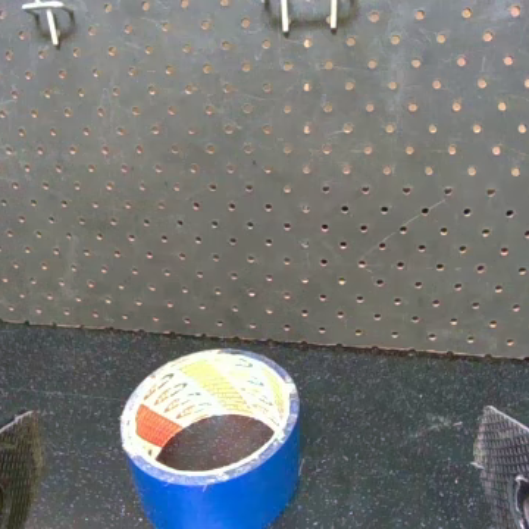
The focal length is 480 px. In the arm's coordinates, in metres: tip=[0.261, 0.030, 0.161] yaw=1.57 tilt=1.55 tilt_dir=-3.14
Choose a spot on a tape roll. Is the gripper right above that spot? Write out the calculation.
Tape roll: at (210, 432)
Where the gripper would land: below the picture
Gap right in the picture ≈ -0.040 m
Gap up in the picture ≈ 0.136 m
Picture right, in the arm's axes = (cos(yaw), sin(yaw)) = (cos(1.57), sin(1.57)) = (0.001, 1.000)
Picture up, in the arm's axes = (-sin(yaw), cos(yaw)) = (-1.000, 0.001)
Move = gap right × picture right + gap up × picture up = -0.040 × (0.001, 1.000) + 0.136 × (-1.000, 0.001) = (-0.136, -0.040) m
Target = tip + move = (0.261, 0.030) + (-0.136, -0.040) = (0.125, -0.010) m
Distance to move = √((-0.136)² + (-0.040)²) = 0.142 m
Lined up (within 0.02 m)? 0.142 ≥ 0.02, so no
